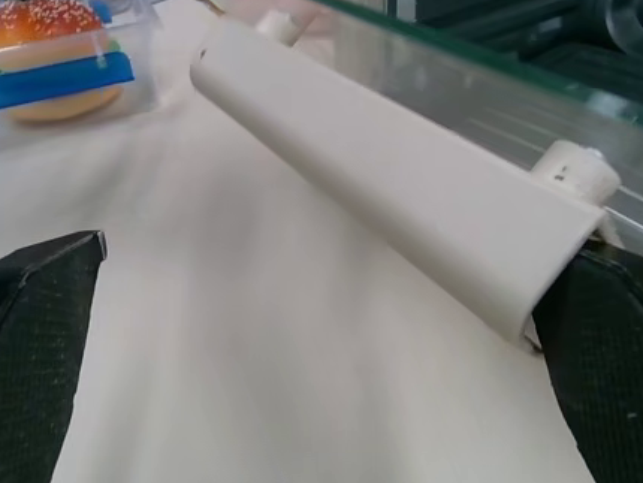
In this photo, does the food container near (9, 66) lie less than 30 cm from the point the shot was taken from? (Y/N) N
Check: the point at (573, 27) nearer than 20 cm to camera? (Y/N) N
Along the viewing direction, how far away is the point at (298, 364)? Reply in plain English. The camera sees the point at (298, 364) at a depth of 22.5 cm.
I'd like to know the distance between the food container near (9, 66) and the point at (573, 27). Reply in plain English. A string stretched from the food container near (9, 66) to the point at (573, 27) would measure 34.5 cm.
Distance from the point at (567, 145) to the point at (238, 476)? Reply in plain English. The estimated distance from the point at (567, 145) to the point at (238, 476) is 14.6 cm.
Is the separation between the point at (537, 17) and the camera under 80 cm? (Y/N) Y
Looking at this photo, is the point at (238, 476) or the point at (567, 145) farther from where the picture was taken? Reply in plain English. In this photo, of the point at (238, 476) and the point at (567, 145), the more distant one is the point at (238, 476).
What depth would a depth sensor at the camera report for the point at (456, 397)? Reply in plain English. The depth of the point at (456, 397) is 20.9 cm.
